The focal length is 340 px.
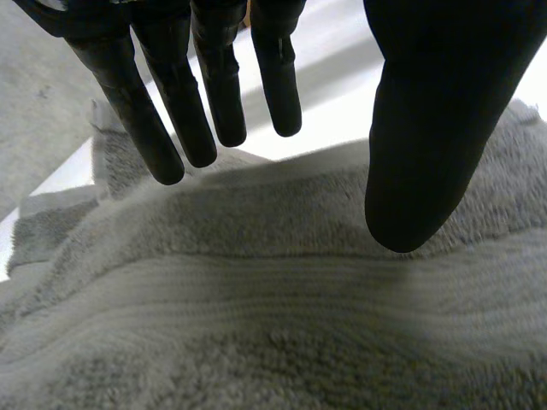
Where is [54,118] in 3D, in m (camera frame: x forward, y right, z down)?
(0.621, -0.411, -0.168)

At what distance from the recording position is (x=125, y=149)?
0.644 ft

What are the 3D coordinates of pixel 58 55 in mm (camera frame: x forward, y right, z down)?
(645, -419, -297)

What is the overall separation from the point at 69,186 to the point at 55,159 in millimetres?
214

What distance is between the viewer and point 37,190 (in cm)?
56.2

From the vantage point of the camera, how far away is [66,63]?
2.150ft

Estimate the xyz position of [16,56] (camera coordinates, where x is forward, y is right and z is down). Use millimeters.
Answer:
(583, -451, -265)

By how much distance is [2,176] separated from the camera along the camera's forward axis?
1.771ft

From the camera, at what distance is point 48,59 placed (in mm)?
627

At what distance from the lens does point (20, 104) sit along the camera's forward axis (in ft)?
1.894

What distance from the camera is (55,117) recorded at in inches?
24.47

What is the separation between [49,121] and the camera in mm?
613

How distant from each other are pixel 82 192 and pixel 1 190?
1.290 feet

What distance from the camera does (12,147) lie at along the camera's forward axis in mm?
558
